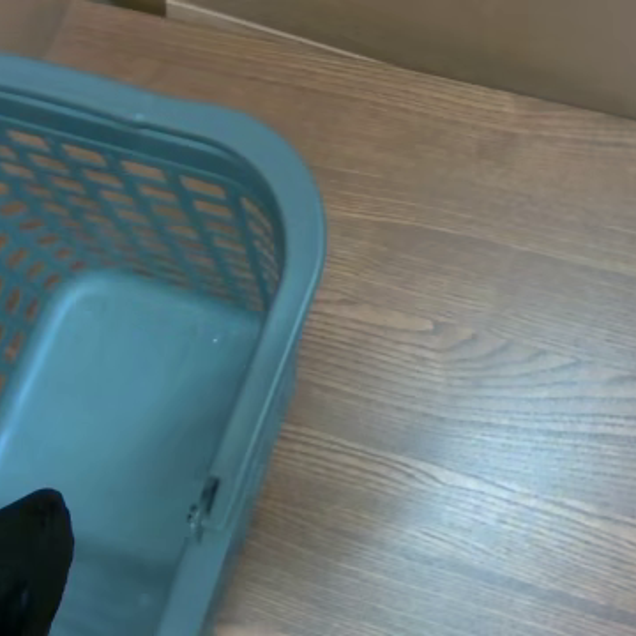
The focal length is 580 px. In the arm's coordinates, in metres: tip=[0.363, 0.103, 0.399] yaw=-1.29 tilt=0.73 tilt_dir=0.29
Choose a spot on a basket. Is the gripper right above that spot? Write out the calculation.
Basket: pixel (59, 221)
Where the gripper would land: (360, 489)
Error right in the image ≈ -0.225 m
Error up in the image ≈ 0.189 m
Image right, in the arm's axes = (cos(yaw), sin(yaw)) = (cos(-1.29), sin(-1.29)) = (0.277, -0.961)
Image up, in the arm's axes = (-sin(yaw), cos(yaw)) = (0.961, 0.277)
Move = error right × image right + error up × image up = -0.225 × (0.277, -0.961) + 0.189 × (0.961, 0.277) = (0.119, 0.269) m
Goal = tip + move = (0.363, 0.103) + (0.119, 0.269) = (0.482, 0.372) m
Length of the move = √(0.119² + 0.269²) = 0.294 m
Lined up (within 0.02 m)? 0.294 ≥ 0.02, so no
